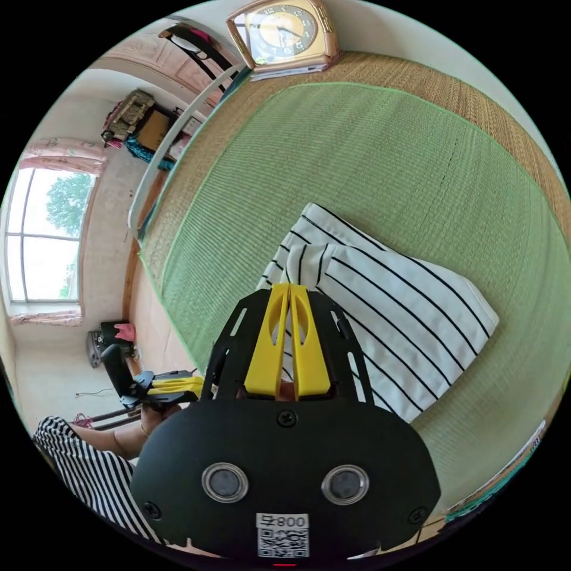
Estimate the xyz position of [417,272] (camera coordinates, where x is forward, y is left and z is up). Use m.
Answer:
(0.144, -0.141, 0.021)

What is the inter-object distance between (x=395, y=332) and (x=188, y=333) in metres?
0.375

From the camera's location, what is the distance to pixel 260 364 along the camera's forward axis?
0.221ft

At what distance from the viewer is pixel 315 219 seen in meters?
0.200

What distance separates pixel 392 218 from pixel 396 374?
7.33 inches

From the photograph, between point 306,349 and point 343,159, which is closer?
point 306,349

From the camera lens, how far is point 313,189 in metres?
0.211

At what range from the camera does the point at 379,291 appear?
0.549 feet

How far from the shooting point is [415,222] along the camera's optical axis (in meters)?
0.154

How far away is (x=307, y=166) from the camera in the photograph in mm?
214

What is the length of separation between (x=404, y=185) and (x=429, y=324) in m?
0.173

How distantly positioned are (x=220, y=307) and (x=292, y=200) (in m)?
0.213

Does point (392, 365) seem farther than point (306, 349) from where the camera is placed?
Yes

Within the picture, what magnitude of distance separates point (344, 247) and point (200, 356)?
1.077 feet

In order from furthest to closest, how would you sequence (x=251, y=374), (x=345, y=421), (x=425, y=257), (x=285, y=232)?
(x=285, y=232) > (x=425, y=257) > (x=251, y=374) > (x=345, y=421)

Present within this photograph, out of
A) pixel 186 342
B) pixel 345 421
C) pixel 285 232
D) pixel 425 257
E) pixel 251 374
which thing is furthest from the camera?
pixel 186 342

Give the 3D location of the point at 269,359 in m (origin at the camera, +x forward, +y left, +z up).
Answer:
(0.069, 0.007, -0.030)

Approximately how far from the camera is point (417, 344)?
146 mm

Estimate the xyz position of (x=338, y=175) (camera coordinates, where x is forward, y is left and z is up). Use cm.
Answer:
(19.5, -7.5, 16.3)

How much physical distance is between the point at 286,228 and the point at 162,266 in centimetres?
37.6

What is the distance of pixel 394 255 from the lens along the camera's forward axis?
0.513 feet

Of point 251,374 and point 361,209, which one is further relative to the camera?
point 361,209

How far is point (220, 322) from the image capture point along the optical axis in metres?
0.279
